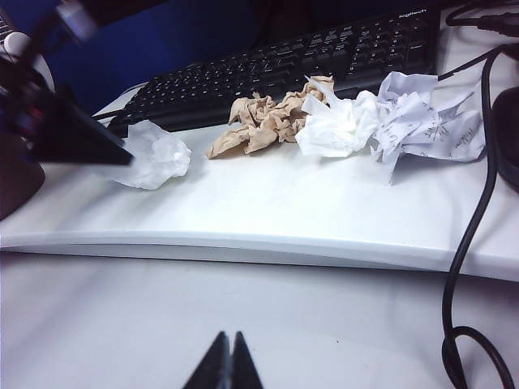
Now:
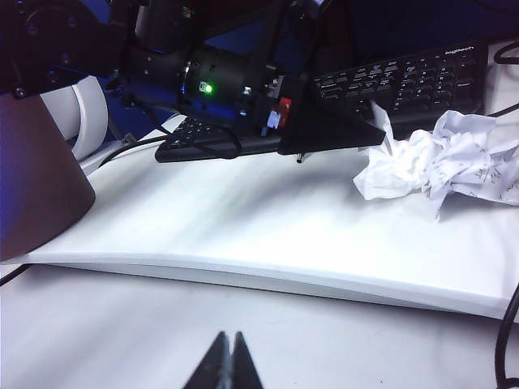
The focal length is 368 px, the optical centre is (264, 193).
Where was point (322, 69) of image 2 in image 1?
[278, 36]
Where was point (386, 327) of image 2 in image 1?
[342, 289]
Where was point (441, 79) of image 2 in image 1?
[394, 43]
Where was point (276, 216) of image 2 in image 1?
[233, 186]
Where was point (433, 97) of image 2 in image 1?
[386, 60]
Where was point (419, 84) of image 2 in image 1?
[373, 48]
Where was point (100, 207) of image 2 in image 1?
[50, 187]
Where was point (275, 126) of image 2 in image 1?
moved
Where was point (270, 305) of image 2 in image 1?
[230, 276]
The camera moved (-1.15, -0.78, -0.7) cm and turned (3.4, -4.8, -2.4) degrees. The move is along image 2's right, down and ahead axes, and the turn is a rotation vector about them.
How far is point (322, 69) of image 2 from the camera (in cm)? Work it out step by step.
Match in image 1: (278, 36)
Lens distortion: small
Corrected for the turn = (278, 36) rotated by (-3.4, 4.8, 2.4) degrees = (314, 62)
Shift in x = 314 - 322 = -8 px, too small to triangulate
Depth ≈ 53.0 cm
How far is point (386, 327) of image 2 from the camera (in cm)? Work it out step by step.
Match in image 1: (342, 289)
Lens distortion: small
Corrected for the turn = (342, 289) rotated by (-3.4, 4.8, 2.4) degrees = (372, 319)
Shift in x = 372 - 386 = -14 px
Pixels from centre = 372 - 264 = 108 px
Depth = (focal length * move right - pixels from centre * move ahead) / shift = (368 * (-1.15) - 108 * (-0.7)) / (-14) = (-423.2 - (-75.6)) / (-14) = -347.6 / (-14) = 24.8 cm
